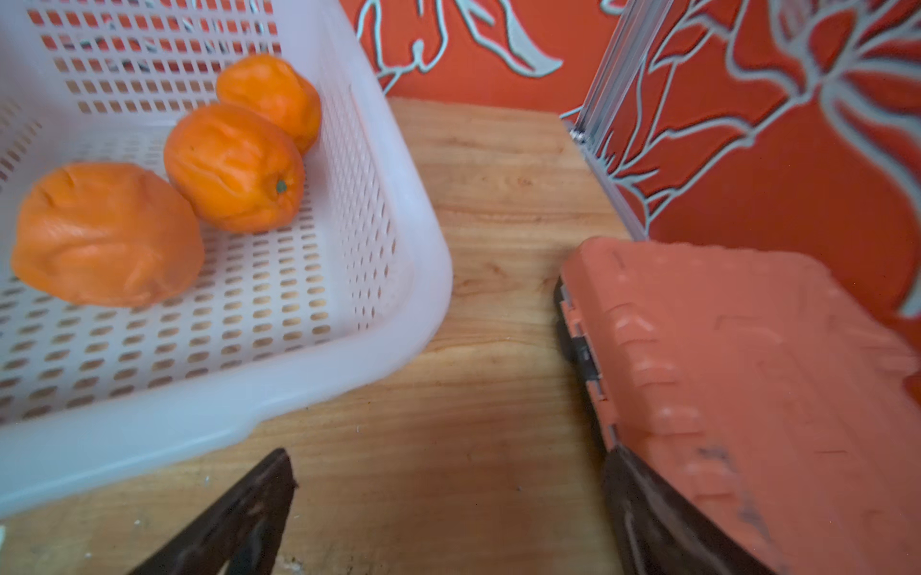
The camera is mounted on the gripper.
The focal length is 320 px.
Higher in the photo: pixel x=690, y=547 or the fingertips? the fingertips
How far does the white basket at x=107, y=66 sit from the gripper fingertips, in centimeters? approximately 39.4 cm
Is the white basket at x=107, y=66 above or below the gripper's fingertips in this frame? above
